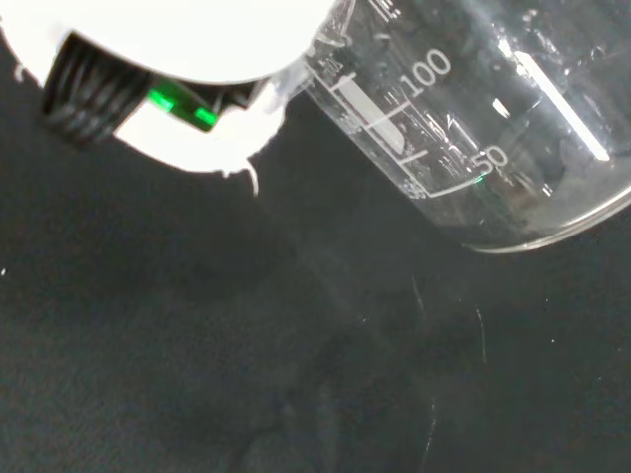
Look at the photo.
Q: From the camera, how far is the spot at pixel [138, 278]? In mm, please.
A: 250 mm or so.
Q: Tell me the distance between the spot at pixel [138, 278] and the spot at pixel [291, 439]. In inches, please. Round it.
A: Approximately 4 in.
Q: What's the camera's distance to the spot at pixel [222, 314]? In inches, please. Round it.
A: That's 10 in.
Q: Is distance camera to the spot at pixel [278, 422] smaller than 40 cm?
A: yes
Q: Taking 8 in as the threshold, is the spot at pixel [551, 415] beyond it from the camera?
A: yes
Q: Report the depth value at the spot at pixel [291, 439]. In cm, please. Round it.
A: It's about 27 cm away.
